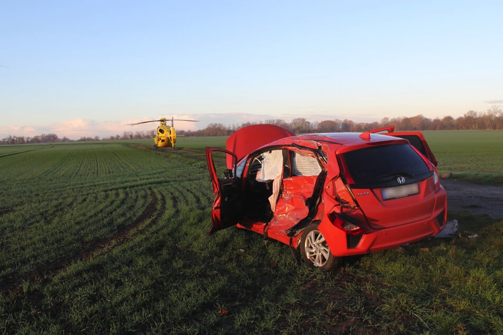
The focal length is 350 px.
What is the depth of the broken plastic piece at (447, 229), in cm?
505.1
